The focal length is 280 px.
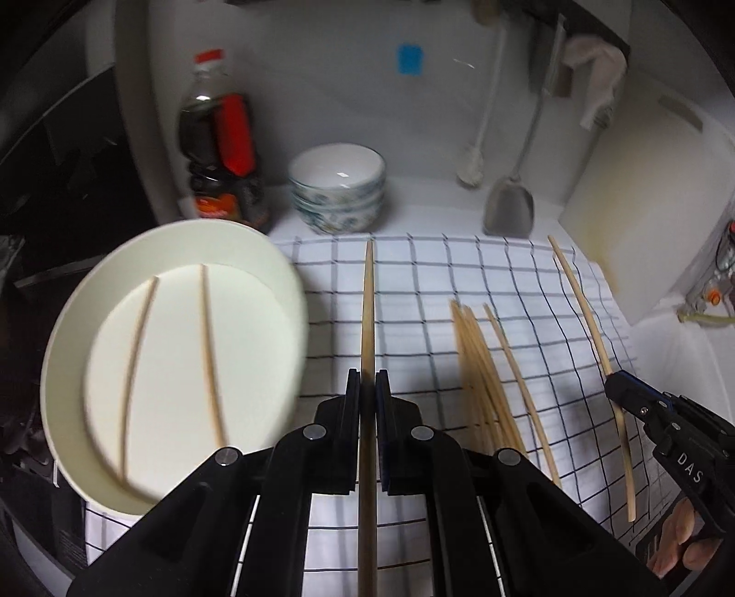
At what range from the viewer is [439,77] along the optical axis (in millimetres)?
282

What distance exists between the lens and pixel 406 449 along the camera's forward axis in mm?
74

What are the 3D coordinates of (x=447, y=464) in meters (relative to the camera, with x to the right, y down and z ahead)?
(0.021, 0.041, 0.063)

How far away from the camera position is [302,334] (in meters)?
0.186

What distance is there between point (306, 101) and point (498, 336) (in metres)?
0.389

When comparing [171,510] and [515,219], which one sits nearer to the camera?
[171,510]

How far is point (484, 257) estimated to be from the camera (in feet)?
1.164

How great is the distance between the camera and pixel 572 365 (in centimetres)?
27.7

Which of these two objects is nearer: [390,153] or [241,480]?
[241,480]

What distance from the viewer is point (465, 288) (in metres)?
0.335

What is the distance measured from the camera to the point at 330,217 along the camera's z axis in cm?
31.9

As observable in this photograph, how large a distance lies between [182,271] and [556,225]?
65.9cm

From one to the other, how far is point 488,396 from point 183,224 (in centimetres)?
36.9

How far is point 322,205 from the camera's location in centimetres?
30.5

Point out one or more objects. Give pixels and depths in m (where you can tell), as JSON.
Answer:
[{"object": "white brush", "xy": [473, 161], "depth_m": 0.377}, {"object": "checked cloth", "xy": [413, 331], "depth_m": 0.293}, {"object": "white cutting board", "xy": [643, 193]}, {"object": "dark sauce bottle", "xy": [220, 152], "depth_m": 0.257}, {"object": "wooden chopstick", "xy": [369, 303]}, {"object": "cream oval tub", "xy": [73, 368]}]

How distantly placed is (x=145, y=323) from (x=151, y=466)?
153mm

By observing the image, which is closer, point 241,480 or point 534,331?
point 241,480

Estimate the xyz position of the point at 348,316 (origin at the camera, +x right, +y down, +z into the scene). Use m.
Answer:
(-0.020, 0.009, 0.297)
